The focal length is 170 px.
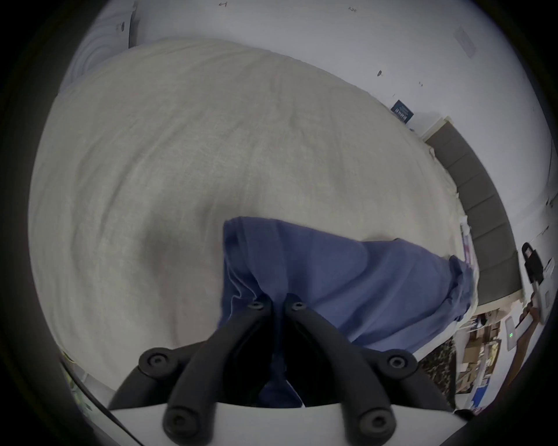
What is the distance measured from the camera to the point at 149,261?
8.9 cm

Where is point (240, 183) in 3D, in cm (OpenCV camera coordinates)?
(-3.4, -3.5, 13.9)

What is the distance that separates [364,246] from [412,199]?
230 millimetres

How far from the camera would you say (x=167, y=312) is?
8.1 cm

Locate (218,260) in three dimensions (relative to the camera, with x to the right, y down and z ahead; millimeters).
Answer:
(-43, 26, 109)

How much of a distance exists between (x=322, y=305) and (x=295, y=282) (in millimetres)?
32

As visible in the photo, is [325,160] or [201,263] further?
[325,160]

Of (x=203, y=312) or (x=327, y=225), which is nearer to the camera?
(x=203, y=312)

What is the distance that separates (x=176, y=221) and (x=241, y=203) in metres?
0.054

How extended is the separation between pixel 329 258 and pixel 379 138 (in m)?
0.362

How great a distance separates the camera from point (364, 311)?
130 mm

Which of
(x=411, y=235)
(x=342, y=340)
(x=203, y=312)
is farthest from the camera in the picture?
(x=411, y=235)

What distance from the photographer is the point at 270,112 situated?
0.198 meters

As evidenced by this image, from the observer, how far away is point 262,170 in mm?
153

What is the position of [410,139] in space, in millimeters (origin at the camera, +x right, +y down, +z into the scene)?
(618, -397, 544)

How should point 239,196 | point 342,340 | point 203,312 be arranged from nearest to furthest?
point 342,340
point 203,312
point 239,196

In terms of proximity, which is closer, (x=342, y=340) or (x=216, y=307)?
(x=342, y=340)

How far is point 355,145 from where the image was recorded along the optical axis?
247 mm

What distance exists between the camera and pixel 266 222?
0.415ft

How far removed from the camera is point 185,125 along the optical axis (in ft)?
0.468

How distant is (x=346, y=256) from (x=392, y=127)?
62.9 centimetres

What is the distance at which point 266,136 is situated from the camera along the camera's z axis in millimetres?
174

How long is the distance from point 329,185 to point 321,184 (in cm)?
1.1
